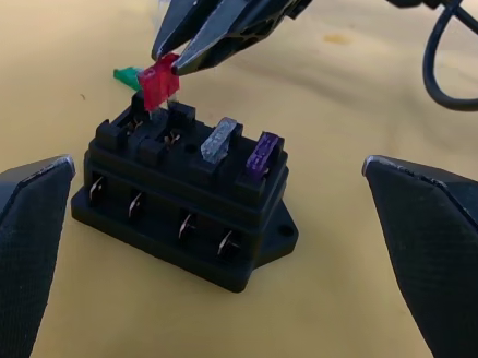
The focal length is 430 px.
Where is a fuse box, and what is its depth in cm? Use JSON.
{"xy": [187, 198], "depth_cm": 13.7}
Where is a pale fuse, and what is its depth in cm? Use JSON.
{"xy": [219, 140], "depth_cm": 13.7}
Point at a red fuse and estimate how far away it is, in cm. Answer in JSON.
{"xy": [156, 81], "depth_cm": 14.2}
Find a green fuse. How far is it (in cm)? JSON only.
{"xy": [127, 76], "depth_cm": 22.5}
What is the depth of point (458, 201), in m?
0.072
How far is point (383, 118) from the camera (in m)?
0.223
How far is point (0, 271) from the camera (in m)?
0.065
